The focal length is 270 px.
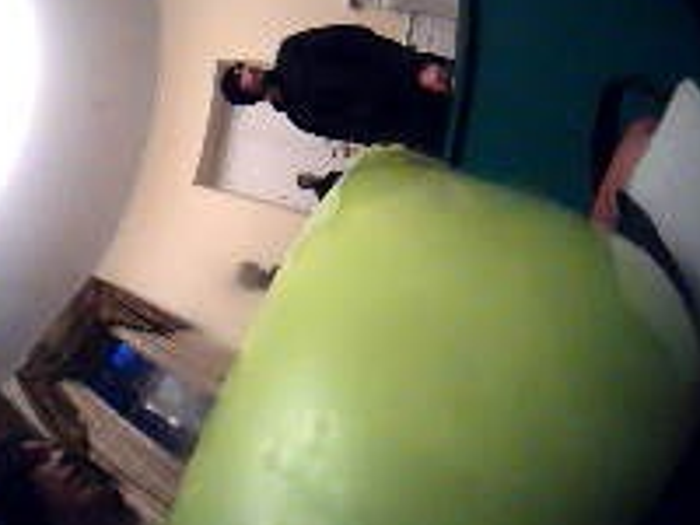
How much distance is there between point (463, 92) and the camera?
0.633m

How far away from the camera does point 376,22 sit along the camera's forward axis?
84.49 inches

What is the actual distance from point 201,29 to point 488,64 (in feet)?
11.437

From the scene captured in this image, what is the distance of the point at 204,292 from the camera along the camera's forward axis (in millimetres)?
2832

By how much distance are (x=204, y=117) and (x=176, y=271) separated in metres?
1.958

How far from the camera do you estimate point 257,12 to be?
208.1cm

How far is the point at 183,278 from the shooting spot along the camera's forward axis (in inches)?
111.79

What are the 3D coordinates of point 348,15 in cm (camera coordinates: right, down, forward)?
(14.2, -250.2, 211.6)

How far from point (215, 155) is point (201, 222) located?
858mm

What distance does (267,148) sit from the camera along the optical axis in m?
2.834

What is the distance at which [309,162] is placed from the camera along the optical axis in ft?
9.361

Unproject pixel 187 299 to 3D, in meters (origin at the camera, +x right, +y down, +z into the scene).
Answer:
(-1.884, 0.492, 2.831)

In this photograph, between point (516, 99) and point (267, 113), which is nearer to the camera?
point (516, 99)

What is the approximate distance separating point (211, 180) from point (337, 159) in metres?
1.568

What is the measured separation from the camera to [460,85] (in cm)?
63.5

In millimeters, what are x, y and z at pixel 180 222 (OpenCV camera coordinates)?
(-2040, -457, 2836)

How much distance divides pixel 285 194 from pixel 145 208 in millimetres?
1943

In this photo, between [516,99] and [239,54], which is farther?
[239,54]

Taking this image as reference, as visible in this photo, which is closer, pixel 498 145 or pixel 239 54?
pixel 498 145

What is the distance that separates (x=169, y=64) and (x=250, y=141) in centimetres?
161.3

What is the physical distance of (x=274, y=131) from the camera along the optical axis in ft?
9.180
